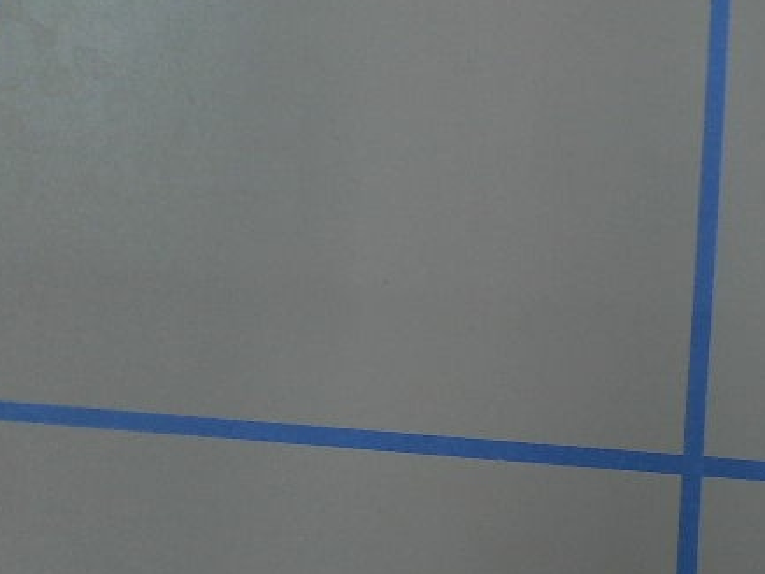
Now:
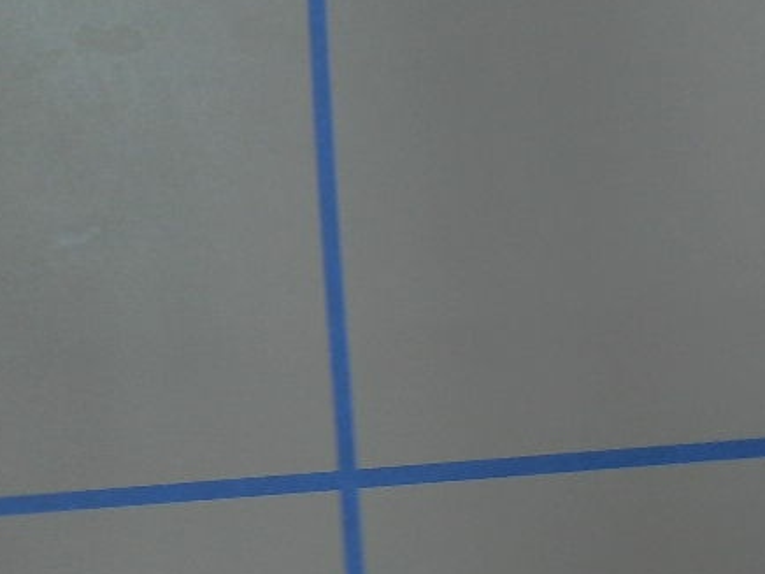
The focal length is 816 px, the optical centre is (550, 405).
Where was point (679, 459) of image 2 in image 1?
[250, 434]
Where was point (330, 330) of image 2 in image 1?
out of view
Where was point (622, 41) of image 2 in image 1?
[276, 18]
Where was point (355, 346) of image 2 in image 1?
out of view
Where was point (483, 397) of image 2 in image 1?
[74, 344]
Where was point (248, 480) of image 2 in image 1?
out of view
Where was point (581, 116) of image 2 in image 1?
[223, 85]
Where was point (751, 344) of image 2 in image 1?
[341, 333]
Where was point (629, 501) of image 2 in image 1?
[193, 468]
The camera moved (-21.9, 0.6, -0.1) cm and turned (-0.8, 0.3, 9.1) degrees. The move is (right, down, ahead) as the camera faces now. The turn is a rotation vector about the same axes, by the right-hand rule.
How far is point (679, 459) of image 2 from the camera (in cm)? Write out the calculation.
Match in image 1: (250, 434)
Lens distortion: small
Without the rotation = (250, 434) rotated by (0.8, -0.3, -9.1) degrees = (253, 470)
Shift in x = 253 - 679 = -426 px
Pixels from centre = 253 - 550 = -297 px
Depth = (focal length * move right - pixels from centre * move ahead) / shift = (816 * (-21.9) - (-297) * (-0.1)) / (-426) = (-17870.4 - 29.7) / (-426) = -17900.1 / (-426) = 42.0 cm
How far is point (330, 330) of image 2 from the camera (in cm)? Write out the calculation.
Match in image 1: out of view, so can't triangulate
Estimated depth ~ 43.1 cm
